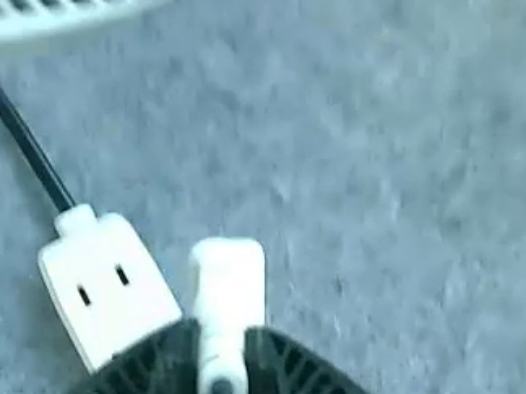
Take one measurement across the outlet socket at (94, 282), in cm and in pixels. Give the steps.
True span: about 3.0 cm
Edge pixels: (55, 305), (148, 253)
Apparent span = sqrt((148 - 55)^2 + (305 - 253)^2) = 107 px
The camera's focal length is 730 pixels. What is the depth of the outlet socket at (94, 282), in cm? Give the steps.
Distance from the camera = focal length * true span / apparent span = 730 * 3.0 / 107 = 20.5 cm
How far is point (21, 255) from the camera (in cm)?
22.6
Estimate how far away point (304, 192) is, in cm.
23.1
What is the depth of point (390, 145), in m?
0.234
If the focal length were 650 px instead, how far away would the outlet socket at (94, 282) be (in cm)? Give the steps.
Distance from the camera = focal length * true span / apparent span = 650 * 3.0 / 107 = 18.2 cm
